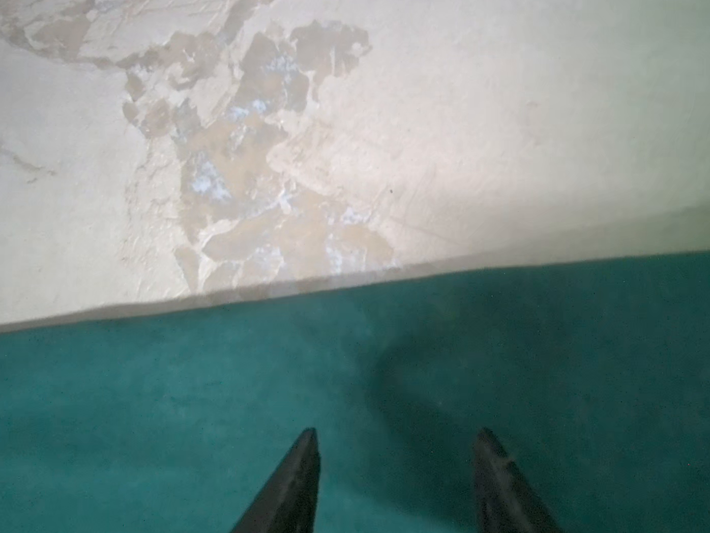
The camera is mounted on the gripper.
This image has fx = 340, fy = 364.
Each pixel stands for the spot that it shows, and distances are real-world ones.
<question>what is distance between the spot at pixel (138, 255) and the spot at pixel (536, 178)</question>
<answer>around 171 mm</answer>
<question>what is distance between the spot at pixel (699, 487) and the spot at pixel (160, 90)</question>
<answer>around 250 mm</answer>
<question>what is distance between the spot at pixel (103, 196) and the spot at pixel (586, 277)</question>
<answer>around 212 mm</answer>
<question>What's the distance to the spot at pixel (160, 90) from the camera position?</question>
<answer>around 178 mm</answer>
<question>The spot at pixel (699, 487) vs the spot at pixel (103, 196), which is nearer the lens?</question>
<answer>the spot at pixel (699, 487)</answer>
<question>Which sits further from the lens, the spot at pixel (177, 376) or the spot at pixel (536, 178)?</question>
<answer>the spot at pixel (177, 376)</answer>
